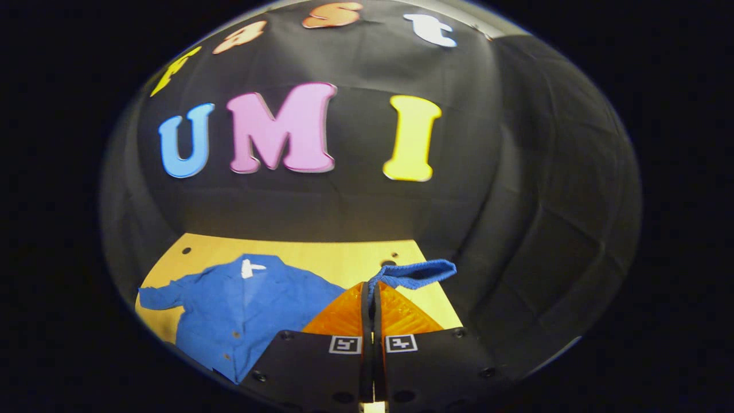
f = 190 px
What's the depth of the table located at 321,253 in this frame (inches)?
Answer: around 24.9 inches
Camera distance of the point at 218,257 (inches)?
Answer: around 20.1 inches
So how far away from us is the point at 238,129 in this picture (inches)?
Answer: around 16.2 inches
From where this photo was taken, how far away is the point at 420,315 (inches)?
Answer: around 3.4 inches
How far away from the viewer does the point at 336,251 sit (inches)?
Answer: around 25.7 inches
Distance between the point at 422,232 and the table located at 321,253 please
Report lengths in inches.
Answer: around 16.2 inches
